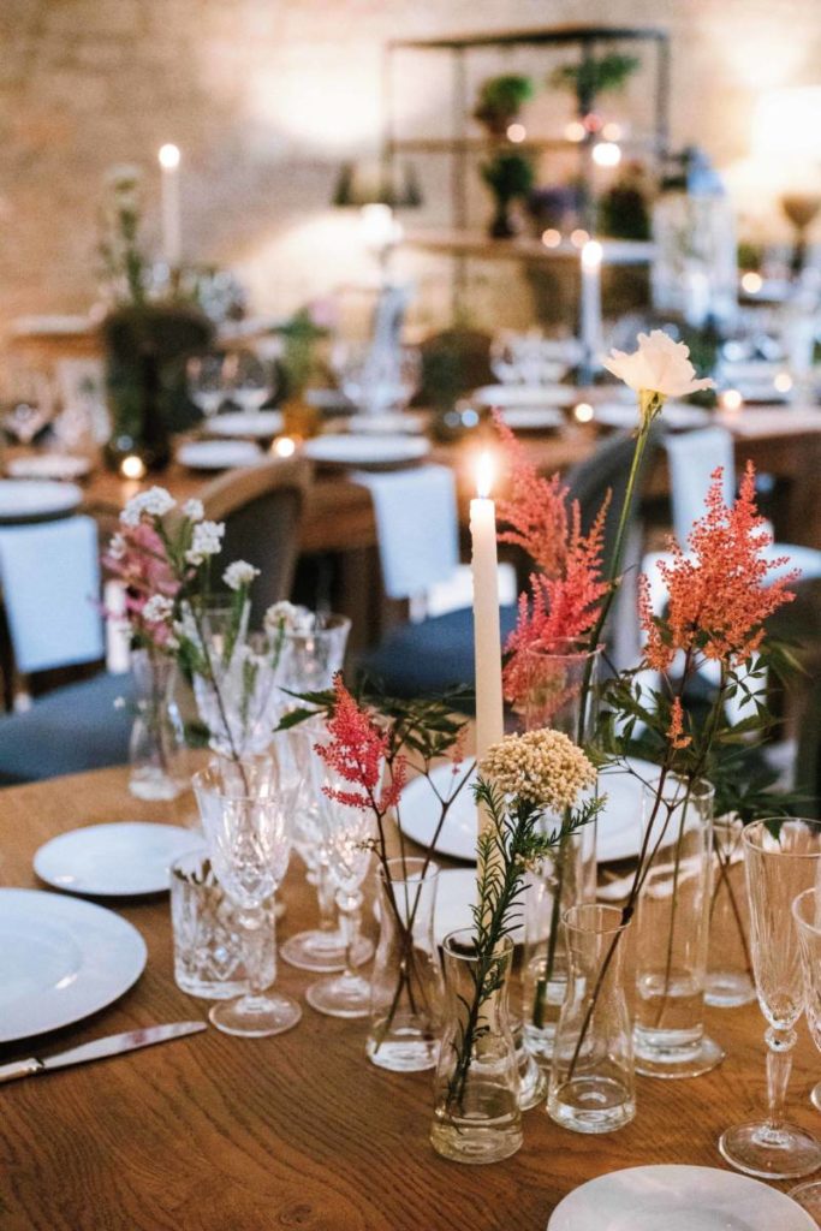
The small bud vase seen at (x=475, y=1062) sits 1.40 metres from the camera.
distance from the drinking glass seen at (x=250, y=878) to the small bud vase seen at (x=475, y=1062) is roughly 0.23 metres
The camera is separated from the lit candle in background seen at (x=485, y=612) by 1.39 metres.
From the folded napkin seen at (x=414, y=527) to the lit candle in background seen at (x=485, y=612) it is 2.01 metres.
